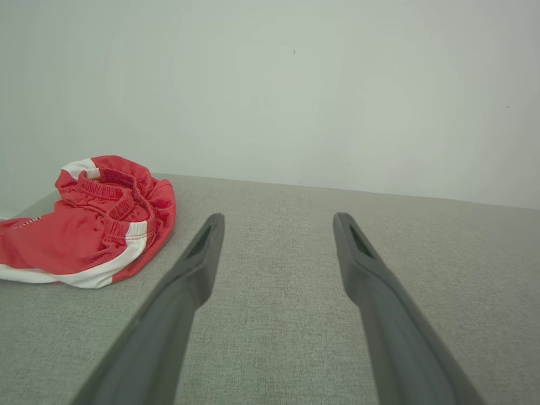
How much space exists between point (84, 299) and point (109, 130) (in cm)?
55.7

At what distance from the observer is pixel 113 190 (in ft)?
1.044

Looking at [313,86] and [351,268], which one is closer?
[351,268]

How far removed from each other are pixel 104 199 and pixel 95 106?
446 millimetres

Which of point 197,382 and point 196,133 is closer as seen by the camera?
point 197,382

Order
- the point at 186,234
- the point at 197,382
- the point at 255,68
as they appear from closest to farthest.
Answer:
the point at 197,382
the point at 186,234
the point at 255,68

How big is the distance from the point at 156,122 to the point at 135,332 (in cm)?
67.5

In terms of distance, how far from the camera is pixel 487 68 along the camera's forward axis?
1.926 ft

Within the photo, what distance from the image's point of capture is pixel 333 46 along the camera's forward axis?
1.894ft

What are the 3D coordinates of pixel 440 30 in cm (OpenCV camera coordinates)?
(36.1, -36.5, 55.9)

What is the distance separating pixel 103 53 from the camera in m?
0.591

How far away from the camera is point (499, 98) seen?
2.013ft

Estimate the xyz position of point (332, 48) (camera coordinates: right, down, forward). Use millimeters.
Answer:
(134, -330, 579)

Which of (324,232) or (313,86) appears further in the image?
(313,86)

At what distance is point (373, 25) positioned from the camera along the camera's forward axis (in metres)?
0.559

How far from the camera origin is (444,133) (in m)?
0.650

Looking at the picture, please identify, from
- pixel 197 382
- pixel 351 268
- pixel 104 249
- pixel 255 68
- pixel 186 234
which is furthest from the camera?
pixel 255 68

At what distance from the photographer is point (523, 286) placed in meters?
0.281

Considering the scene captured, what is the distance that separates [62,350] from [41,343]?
17 millimetres

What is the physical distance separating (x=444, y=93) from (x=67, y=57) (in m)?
0.847

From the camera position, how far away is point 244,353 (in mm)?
200

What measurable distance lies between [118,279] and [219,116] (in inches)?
19.05

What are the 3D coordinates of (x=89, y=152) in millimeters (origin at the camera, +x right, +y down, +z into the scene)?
(-449, -126, 687)
